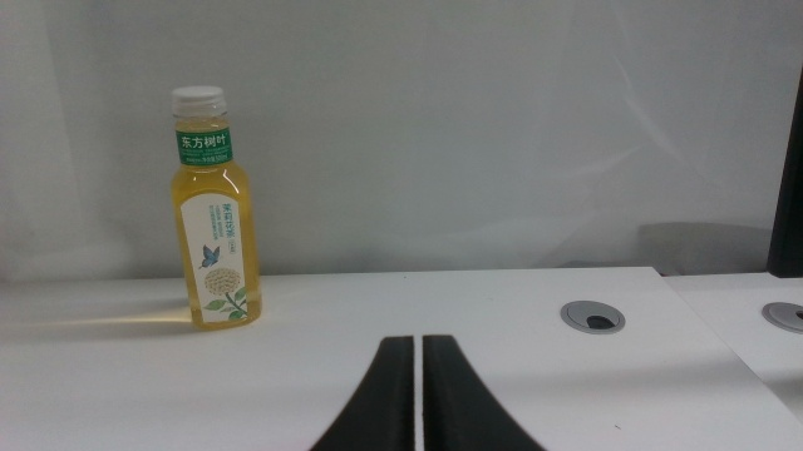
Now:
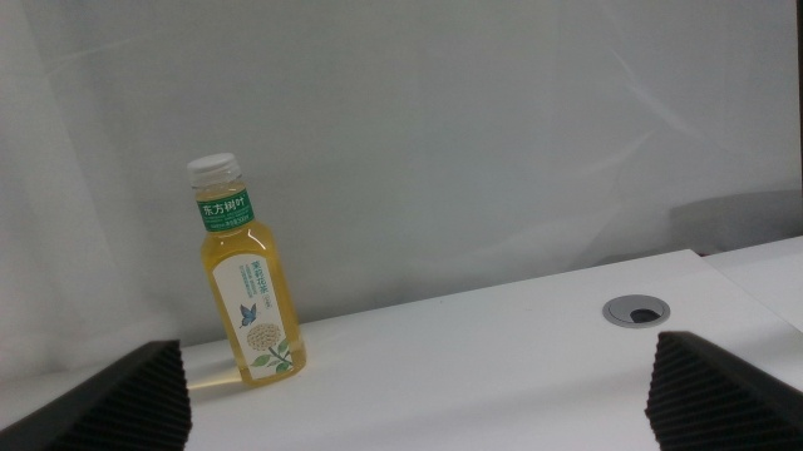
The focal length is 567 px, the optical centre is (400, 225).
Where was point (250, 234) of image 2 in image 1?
[225, 175]
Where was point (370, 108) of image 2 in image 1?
[369, 70]
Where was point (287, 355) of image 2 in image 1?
[243, 303]
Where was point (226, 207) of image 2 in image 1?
[206, 142]
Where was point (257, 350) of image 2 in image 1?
[213, 293]
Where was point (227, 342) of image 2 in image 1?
[184, 281]
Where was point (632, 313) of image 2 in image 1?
[589, 319]
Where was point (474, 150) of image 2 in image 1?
[465, 133]
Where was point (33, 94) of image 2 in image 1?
out of view
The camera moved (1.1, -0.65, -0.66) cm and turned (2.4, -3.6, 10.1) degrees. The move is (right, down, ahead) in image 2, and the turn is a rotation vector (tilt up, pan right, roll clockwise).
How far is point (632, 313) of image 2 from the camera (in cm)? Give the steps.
Match in image 1: (589, 319)
Lens distortion: small
Without the rotation = (589, 319) rotated by (-2.4, 3.6, -10.1) degrees = (647, 307)
Shift in x = 647 − 632 = 15 px
Pixels from centre = 647 − 400 = 247 px
Depth = (focal length × move right − pixels from centre × move ahead) / shift = (567 × 1.1 − 247 × (-0.66)) / 15 = (623.7 − (-163.02)) / 15 = 786.72 / 15 = 52.4 cm
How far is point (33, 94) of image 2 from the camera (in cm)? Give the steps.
Match in image 1: out of view, so can't triangulate
Depth ≈ 53.1 cm
